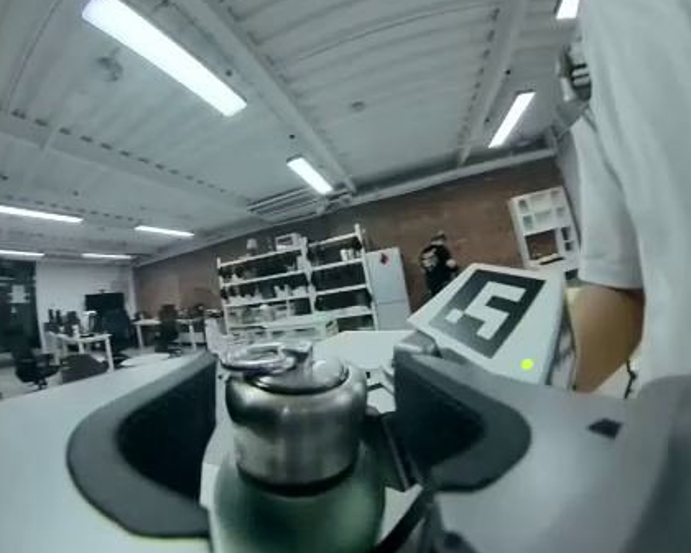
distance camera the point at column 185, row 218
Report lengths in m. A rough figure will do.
3.96m.
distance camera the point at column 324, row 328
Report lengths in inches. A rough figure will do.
129in.
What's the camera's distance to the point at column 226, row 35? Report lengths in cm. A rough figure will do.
96cm.
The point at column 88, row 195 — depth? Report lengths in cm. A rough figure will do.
221cm.
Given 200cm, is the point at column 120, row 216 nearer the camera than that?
Nope.
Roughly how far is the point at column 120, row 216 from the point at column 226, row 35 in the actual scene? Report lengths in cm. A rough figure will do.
393cm.
